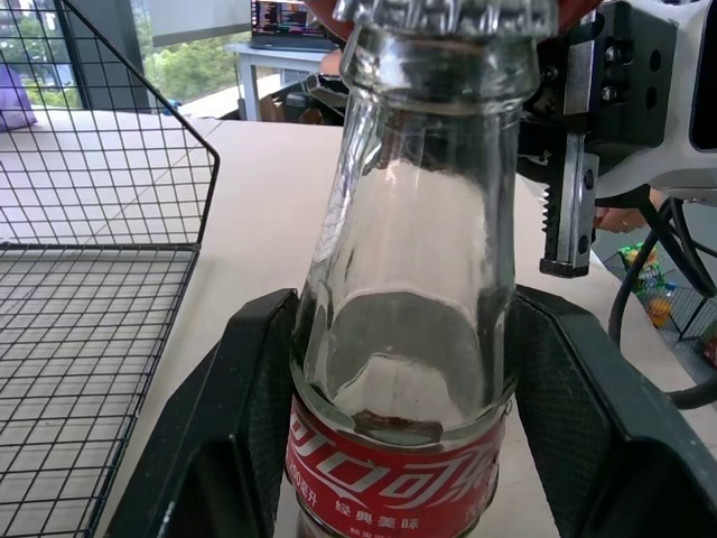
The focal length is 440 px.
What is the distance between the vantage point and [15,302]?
25.5 centimetres

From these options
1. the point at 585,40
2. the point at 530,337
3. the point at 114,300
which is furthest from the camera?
the point at 114,300

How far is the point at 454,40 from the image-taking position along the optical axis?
0.062 meters

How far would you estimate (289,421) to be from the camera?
0.278 feet

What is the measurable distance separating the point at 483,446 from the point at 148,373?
184 mm

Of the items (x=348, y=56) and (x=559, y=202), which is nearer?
(x=348, y=56)

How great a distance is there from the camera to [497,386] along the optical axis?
78mm

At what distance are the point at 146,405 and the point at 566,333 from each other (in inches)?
7.44

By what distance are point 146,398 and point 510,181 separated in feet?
0.631

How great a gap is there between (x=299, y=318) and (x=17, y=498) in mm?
157

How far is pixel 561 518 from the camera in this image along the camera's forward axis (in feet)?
0.230

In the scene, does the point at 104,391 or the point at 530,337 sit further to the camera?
the point at 104,391

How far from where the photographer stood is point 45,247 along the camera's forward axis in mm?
302

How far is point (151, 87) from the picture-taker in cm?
24.8

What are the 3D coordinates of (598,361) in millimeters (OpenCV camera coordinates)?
(36, 14, 66)

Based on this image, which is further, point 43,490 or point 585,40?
point 43,490

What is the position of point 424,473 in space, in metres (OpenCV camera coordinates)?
(0.012, 0.036, 0.078)

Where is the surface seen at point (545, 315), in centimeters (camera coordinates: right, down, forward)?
(3.3, 0.8, 7.8)

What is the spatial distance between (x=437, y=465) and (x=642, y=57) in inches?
4.66

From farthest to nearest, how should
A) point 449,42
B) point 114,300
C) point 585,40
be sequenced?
point 114,300
point 585,40
point 449,42

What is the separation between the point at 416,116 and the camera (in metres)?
0.069

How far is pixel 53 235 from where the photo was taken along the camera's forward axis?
31.4 cm

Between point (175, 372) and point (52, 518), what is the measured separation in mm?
74
